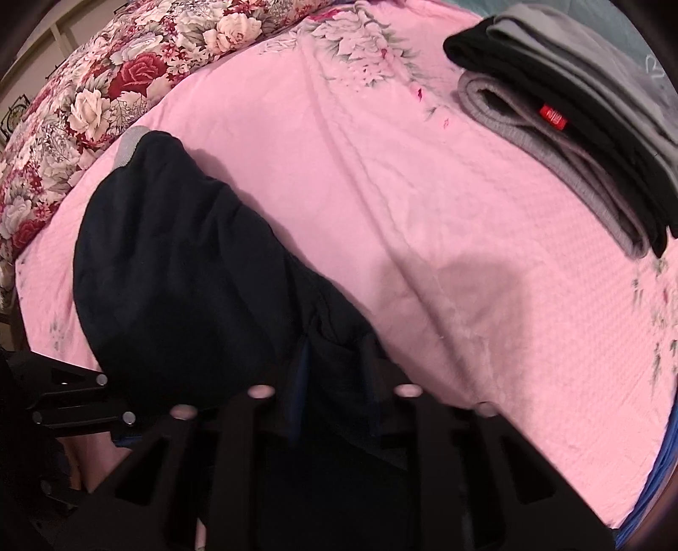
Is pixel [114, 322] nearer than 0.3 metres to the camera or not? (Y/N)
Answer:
Y
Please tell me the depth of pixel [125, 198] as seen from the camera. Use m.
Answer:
about 0.132 metres
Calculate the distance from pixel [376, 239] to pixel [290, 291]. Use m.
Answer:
about 0.061 metres
